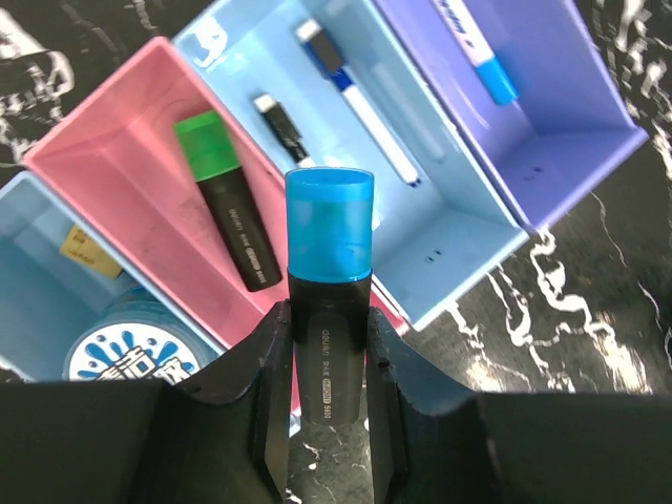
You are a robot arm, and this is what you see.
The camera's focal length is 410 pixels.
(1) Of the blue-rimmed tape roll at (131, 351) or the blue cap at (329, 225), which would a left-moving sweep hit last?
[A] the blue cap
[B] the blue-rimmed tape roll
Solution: [B] the blue-rimmed tape roll
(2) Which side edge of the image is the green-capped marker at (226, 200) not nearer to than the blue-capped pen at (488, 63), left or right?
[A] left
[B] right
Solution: [B] right
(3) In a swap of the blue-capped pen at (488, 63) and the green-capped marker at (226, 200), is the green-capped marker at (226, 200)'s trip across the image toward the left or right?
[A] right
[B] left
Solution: [A] right
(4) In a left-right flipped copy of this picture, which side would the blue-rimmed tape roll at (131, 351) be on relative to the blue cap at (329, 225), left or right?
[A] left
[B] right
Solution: [B] right
